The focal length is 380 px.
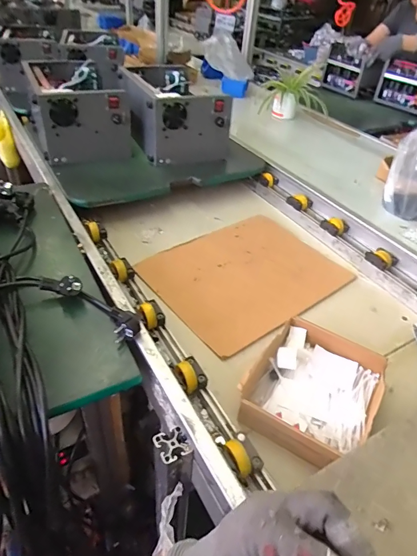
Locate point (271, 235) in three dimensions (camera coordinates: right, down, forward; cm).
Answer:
(16.4, -11.1, 100.1)

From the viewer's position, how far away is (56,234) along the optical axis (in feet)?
2.640

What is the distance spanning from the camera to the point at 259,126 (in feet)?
5.498

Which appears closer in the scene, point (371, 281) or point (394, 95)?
point (371, 281)

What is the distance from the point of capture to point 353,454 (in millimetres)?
486

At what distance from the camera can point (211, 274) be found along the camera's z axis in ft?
2.836

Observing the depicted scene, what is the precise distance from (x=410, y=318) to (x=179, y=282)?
487mm

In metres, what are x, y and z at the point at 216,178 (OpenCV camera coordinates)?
(0.025, -0.295, 1.132)

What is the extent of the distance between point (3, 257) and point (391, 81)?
1925 millimetres

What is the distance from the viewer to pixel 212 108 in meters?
1.063

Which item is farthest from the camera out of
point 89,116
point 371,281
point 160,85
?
point 160,85

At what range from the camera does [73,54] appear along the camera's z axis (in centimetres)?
148.6

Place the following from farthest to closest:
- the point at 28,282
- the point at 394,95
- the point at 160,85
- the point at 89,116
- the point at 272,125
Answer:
the point at 394,95, the point at 272,125, the point at 160,85, the point at 89,116, the point at 28,282

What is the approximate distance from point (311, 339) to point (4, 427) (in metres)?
0.502

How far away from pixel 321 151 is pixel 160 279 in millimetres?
1113

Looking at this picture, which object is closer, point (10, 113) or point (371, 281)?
point (371, 281)

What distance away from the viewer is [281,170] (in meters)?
1.198

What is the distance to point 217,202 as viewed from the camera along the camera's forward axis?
117.4cm

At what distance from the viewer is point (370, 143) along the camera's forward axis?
156.9cm

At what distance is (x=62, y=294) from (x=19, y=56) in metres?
1.272

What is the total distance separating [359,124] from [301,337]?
5.613ft

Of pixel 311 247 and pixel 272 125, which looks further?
pixel 272 125

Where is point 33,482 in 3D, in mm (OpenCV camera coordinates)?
(-235, 274, 514)
